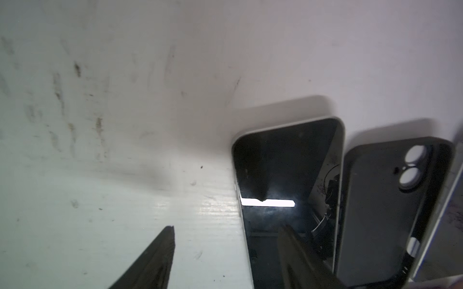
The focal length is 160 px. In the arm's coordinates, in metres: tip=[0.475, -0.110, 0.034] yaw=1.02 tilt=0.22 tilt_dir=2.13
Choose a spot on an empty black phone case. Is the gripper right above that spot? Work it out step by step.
Empty black phone case: at (383, 213)
Where the gripper would land: (225, 207)
Offset right in the image ≈ 0.126 m
Offset up in the image ≈ -0.013 m
Image right, in the arm's axes = (cos(yaw), sin(yaw)) = (cos(1.02), sin(1.02)) = (0.523, 0.852)
Image up, in the arm's axes = (-sin(yaw), cos(yaw)) = (-0.852, 0.523)
Move = offset right * image right + offset up * image up = 0.126 * (0.523, 0.852) + (-0.013) * (-0.852, 0.523) = (0.077, 0.101) m
New position = tip + move = (0.475, -0.110) + (0.077, 0.101) = (0.552, -0.009) m
Length of the move = sqrt(0.077^2 + 0.101^2) = 0.127 m
Lined up (within 0.02 m)? 0.127 >= 0.02, so no
